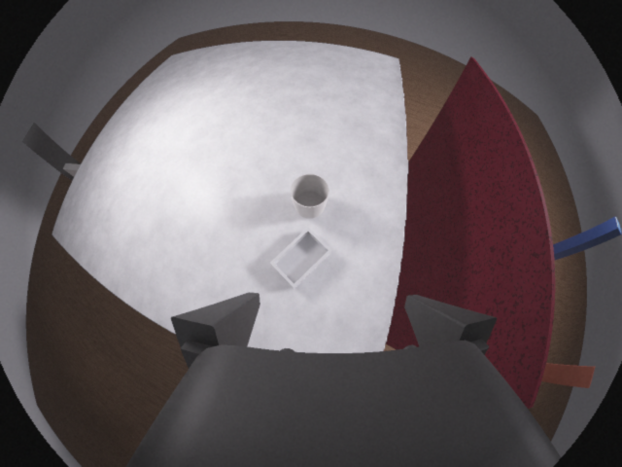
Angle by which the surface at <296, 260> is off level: 0 deg
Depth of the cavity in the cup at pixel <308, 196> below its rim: 5.8 centimeters
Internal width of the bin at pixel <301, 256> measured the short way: 5.2 centimeters
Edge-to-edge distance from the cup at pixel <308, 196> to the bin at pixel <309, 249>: 2.4 centimeters
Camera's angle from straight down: 18 deg
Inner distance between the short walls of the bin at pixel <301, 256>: 8.6 centimeters
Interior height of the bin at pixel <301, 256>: 1.7 centimeters
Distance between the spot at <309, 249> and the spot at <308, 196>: 11.3 centimeters
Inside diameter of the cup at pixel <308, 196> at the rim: 6.7 centimeters
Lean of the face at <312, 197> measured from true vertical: 89 deg
